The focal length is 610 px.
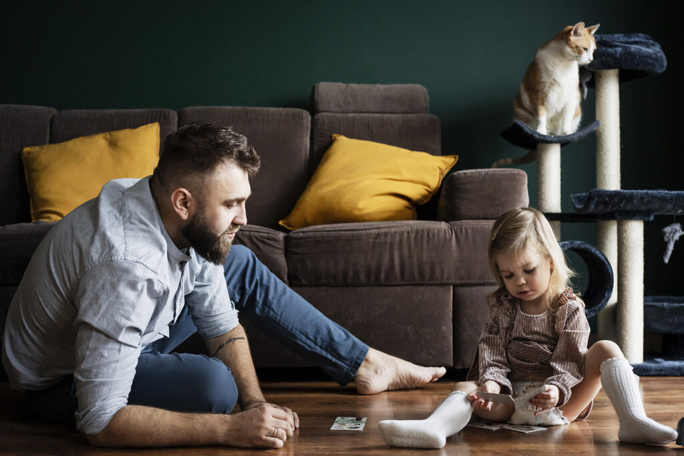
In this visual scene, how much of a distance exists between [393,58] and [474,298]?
5.13 feet

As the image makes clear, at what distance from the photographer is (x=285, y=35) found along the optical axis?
3113 mm

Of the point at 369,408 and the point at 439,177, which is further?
the point at 439,177

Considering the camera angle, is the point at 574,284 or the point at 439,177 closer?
the point at 439,177

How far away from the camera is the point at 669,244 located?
214 cm

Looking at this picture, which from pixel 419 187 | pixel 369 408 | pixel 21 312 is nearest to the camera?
pixel 21 312

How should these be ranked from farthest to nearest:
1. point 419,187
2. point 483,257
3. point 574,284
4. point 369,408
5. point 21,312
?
point 574,284, point 419,187, point 483,257, point 369,408, point 21,312

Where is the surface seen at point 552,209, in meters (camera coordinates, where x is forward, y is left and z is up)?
(2.52, -0.87, 0.08)

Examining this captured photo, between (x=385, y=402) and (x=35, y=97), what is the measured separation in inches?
98.2

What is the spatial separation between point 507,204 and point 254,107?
4.73 feet

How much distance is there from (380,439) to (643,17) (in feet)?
8.69

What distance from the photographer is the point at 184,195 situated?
1230 mm

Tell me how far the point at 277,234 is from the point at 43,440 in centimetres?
94

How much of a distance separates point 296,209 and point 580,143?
59.6 inches

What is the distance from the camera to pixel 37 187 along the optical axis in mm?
2551

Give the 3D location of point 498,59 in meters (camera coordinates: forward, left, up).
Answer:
(3.07, -0.79, 0.85)

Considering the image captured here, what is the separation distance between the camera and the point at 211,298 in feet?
4.85

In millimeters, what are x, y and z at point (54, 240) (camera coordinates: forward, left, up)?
(1251, 592, -26)

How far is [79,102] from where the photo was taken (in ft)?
10.2

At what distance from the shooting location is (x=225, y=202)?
1250 millimetres

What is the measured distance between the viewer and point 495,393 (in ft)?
4.56

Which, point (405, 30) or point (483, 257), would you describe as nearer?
point (483, 257)

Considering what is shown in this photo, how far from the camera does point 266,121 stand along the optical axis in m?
2.84
